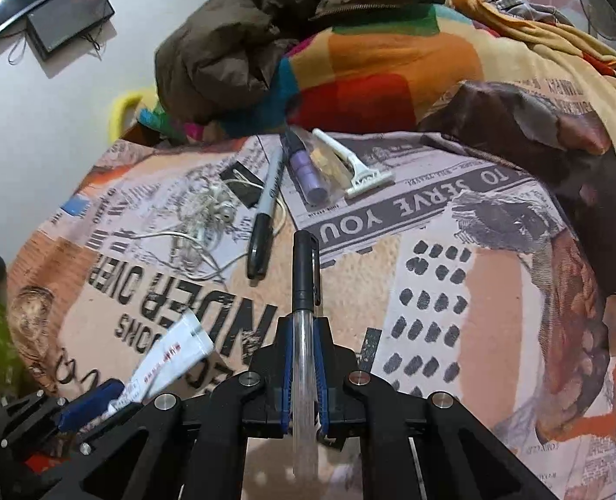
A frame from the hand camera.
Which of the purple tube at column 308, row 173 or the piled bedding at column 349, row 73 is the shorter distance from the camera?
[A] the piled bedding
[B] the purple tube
B
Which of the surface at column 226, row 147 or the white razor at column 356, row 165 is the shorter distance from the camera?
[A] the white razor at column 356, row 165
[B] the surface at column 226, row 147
A
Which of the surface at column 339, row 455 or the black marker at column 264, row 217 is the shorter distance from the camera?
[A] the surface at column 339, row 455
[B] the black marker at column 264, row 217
A
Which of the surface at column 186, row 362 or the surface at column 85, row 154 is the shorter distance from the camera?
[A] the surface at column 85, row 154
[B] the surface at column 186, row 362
B
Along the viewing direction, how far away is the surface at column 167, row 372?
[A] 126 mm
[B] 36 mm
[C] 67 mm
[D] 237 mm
A
